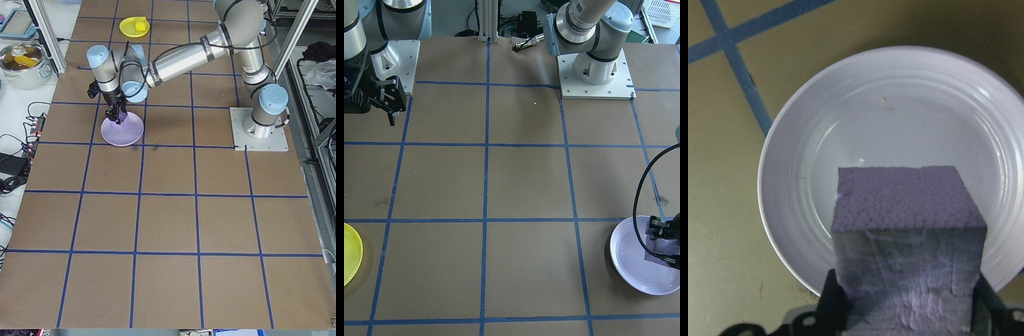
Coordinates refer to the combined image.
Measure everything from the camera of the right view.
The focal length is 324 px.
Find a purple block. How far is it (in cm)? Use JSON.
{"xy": [907, 241], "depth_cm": 11.9}
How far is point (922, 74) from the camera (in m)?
0.210
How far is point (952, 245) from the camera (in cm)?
12.0
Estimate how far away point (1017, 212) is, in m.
0.236
